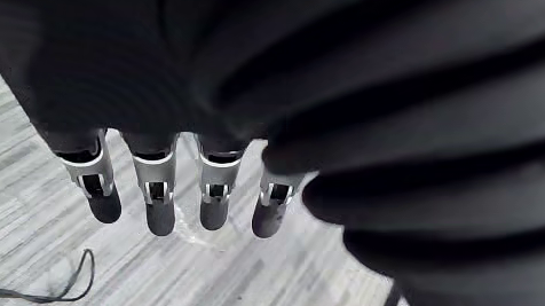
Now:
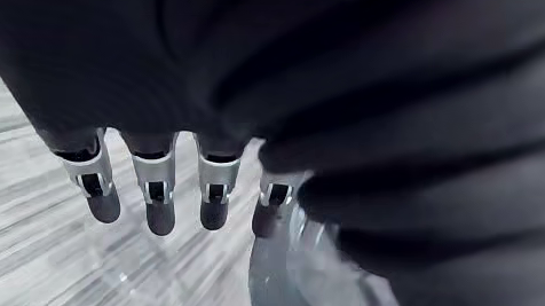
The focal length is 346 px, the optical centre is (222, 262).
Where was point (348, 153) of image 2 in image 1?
on the gripper
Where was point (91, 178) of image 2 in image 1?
on the gripper
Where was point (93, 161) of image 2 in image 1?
on the gripper
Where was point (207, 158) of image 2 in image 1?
on the gripper
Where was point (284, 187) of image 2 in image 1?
on the gripper
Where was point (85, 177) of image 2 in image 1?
on the gripper
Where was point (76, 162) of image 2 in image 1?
on the gripper
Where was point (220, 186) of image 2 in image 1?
on the gripper
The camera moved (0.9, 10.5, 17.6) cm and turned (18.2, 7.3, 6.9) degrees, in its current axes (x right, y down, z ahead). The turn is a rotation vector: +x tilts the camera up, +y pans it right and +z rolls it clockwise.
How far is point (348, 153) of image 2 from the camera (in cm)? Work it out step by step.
Same point in image 1: it moves with the camera, so can't triangulate
Depth: about 7.5 cm
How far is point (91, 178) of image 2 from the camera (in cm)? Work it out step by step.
Same point in image 1: it moves with the camera, so can't triangulate
Depth: about 14.6 cm
